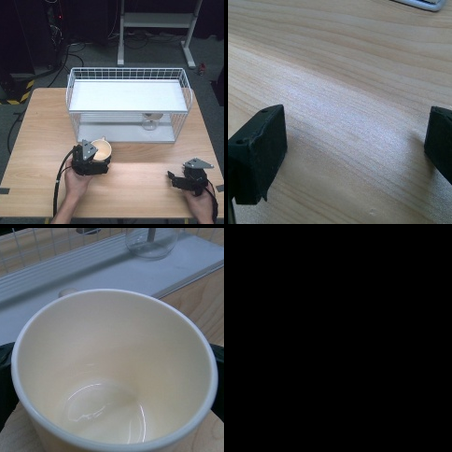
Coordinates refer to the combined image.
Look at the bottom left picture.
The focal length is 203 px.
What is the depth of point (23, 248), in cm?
35.4
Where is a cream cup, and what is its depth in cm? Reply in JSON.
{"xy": [114, 378], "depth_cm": 14.5}
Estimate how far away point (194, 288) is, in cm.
26.7
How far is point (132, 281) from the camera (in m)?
0.255
